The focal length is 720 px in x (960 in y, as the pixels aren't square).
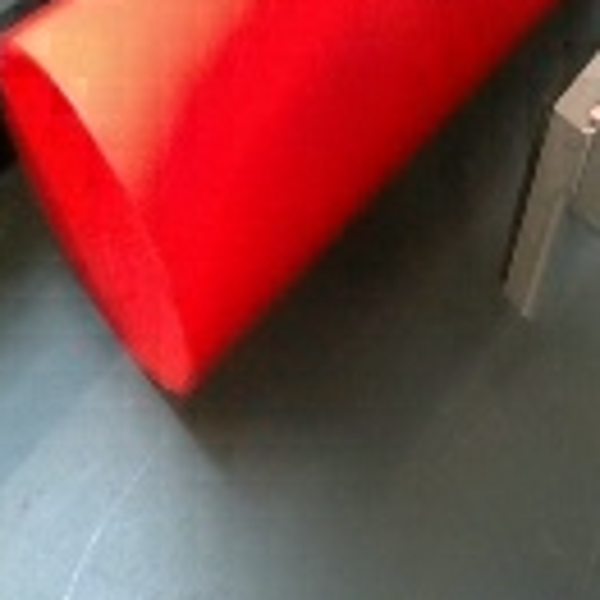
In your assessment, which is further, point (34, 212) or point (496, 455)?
point (34, 212)

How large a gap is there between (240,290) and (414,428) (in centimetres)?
4.1

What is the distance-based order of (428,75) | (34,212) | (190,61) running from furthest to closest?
1. (34,212)
2. (428,75)
3. (190,61)

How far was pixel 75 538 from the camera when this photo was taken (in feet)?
0.40

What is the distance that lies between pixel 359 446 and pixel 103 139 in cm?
6.1

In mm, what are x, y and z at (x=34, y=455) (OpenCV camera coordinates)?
(-46, 20, 127)

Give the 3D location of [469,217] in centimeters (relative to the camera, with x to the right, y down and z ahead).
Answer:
(3.6, -1.3, 14.9)

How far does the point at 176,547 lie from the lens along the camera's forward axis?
0.395ft

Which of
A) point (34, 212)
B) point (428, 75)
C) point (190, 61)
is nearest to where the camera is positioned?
point (190, 61)

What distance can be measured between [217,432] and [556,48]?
0.11 metres

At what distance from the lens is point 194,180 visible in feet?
0.32

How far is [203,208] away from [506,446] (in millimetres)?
65

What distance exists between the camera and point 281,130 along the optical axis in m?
0.10

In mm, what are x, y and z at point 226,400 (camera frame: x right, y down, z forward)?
(-13, 13, 131)

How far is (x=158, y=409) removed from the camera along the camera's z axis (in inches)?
5.13

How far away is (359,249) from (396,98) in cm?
3.5

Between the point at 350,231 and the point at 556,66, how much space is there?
6.5 cm

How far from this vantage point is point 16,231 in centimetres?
14.6

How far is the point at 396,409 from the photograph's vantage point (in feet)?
0.43

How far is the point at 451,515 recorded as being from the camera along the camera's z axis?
0.12 meters

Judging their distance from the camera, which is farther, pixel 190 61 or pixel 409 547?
pixel 409 547

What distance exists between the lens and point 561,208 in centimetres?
12.5
